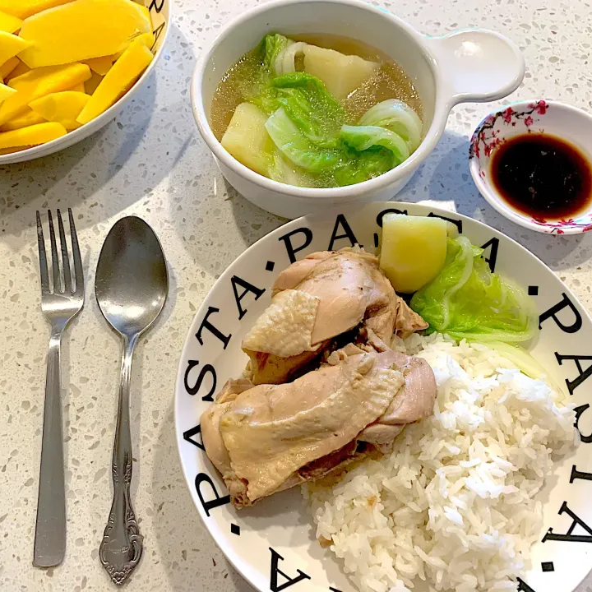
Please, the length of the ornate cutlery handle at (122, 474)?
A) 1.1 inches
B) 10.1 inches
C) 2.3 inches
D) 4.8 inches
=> D) 4.8 inches
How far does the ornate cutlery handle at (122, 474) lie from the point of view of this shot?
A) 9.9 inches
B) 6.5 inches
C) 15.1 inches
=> C) 15.1 inches
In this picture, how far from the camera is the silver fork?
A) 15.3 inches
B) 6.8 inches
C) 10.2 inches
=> A) 15.3 inches
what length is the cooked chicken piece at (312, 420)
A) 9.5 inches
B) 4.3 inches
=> B) 4.3 inches
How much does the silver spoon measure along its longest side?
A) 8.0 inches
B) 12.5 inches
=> A) 8.0 inches
